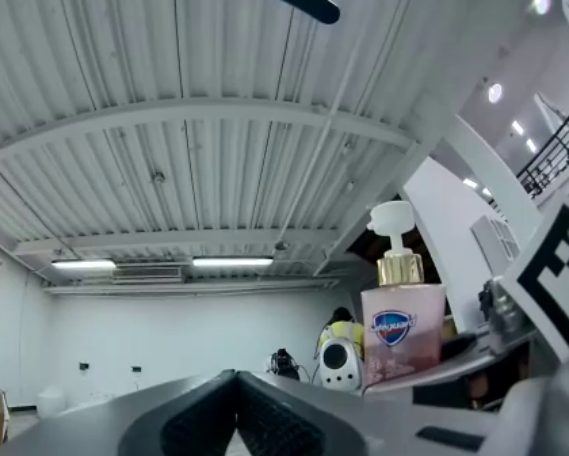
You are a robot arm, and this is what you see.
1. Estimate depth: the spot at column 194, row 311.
344.6 cm.
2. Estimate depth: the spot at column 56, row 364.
182.1 cm.
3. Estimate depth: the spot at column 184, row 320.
327.9 cm.
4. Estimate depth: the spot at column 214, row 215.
256.8 cm.
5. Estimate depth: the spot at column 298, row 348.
362.7 cm.
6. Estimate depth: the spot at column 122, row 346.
259.5 cm.
